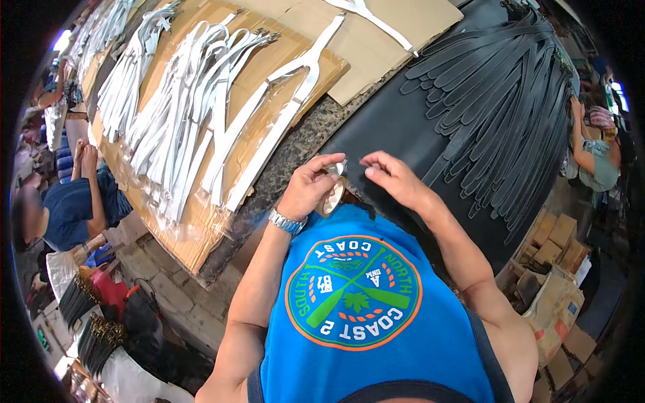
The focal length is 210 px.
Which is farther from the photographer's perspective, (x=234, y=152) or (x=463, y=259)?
(x=234, y=152)

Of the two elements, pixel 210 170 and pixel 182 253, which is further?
pixel 182 253

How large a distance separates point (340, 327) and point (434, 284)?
136 mm

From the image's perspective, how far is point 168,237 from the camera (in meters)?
0.541

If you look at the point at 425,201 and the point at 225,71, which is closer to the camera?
the point at 425,201

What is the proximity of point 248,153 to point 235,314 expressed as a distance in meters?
0.358

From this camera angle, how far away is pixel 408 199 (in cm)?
32.3

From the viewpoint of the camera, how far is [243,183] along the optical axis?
470 millimetres

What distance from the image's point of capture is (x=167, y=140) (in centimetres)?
41.7

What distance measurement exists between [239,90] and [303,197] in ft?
1.117

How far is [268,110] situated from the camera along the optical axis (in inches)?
16.93

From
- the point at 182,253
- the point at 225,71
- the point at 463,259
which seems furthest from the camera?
the point at 182,253

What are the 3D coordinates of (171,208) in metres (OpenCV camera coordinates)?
(-0.468, -0.009, 0.495)

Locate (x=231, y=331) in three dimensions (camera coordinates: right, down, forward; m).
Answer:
(-0.158, 0.199, 0.272)

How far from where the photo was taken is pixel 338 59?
390 mm

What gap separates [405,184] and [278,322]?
10.95 inches

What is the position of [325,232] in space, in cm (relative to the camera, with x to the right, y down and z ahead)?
(-0.1, 3.8, 36.3)

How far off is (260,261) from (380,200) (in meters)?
0.338

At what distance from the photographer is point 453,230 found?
0.306 meters

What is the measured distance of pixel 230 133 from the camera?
0.443 m

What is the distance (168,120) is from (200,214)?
29.2 centimetres

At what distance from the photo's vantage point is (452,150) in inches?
18.41

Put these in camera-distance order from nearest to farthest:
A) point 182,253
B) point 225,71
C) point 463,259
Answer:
point 463,259, point 225,71, point 182,253
